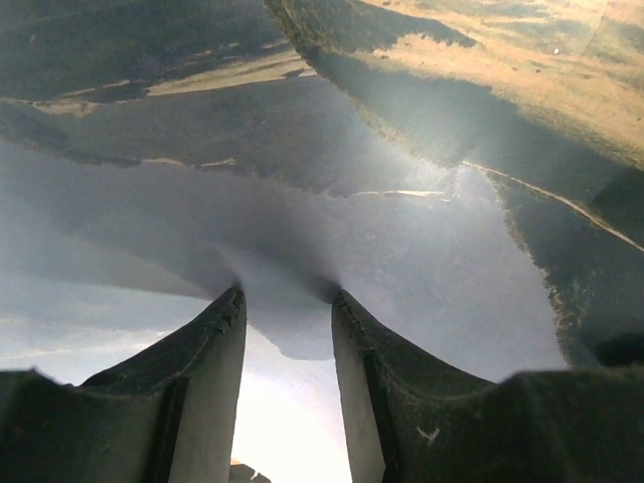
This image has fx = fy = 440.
From the viewpoint of this photo, pixel 315,112 is 10.5 centimeters away.
From the look of it, pixel 352,184 is 12.1 centimeters from the camera.
Taking depth into account, pixel 315,112 and pixel 194,137 are 3.0 centimeters apart.
The camera sees pixel 65,180 at a depth of 10.7 centimeters.
